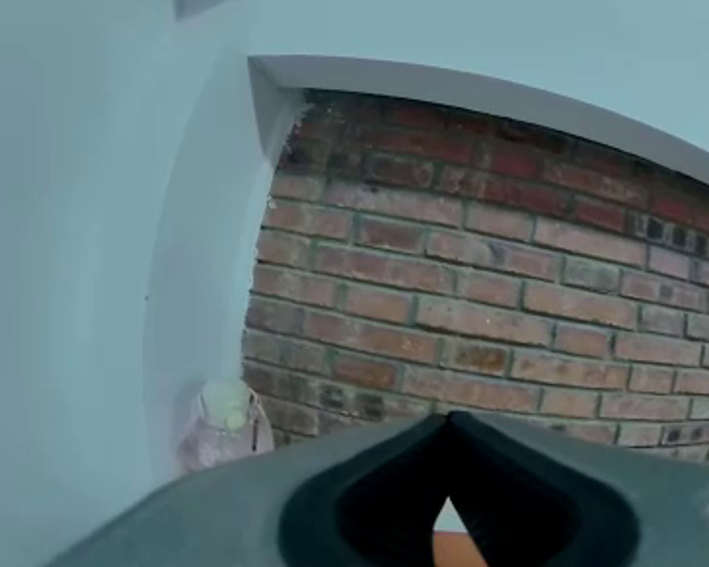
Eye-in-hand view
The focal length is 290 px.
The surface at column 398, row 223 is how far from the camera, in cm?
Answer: 48.6 centimeters
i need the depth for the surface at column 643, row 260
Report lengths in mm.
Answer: 363 millimeters
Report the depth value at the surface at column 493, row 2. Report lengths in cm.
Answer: 30.2 centimeters
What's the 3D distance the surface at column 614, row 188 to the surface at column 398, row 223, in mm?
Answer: 411 millimeters
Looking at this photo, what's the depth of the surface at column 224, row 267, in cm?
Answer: 49.8 centimeters
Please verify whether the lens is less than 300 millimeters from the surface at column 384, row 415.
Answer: No
